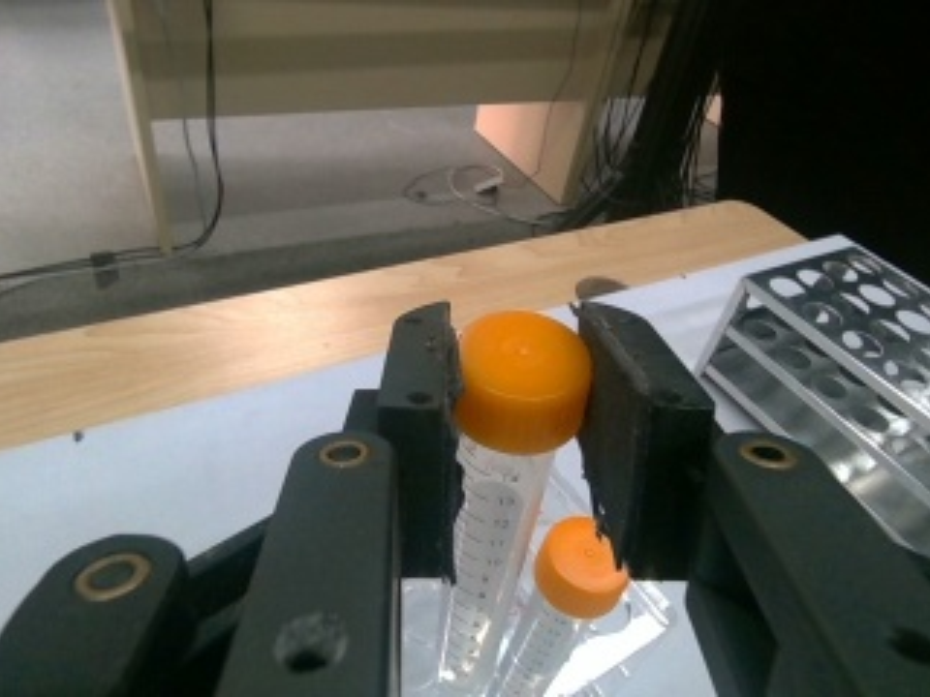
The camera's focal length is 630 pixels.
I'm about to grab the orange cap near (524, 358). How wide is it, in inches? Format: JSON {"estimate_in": 0.8}
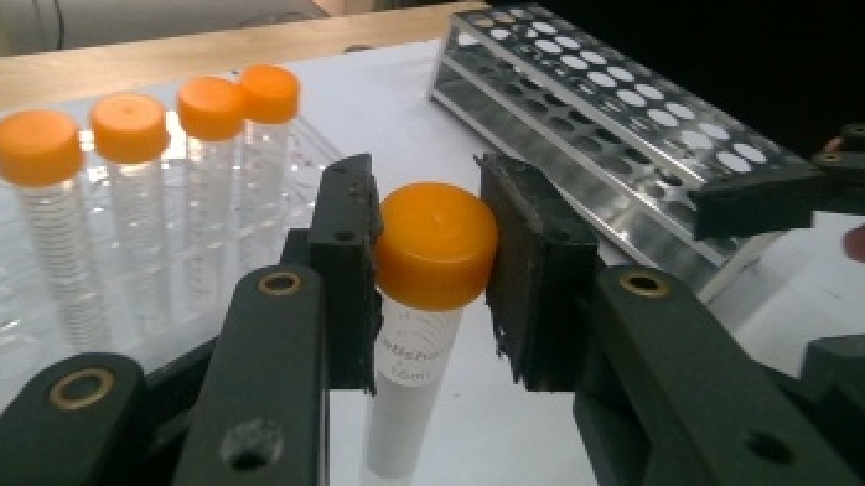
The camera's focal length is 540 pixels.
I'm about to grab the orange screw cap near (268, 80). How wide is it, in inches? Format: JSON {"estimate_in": 0.7}
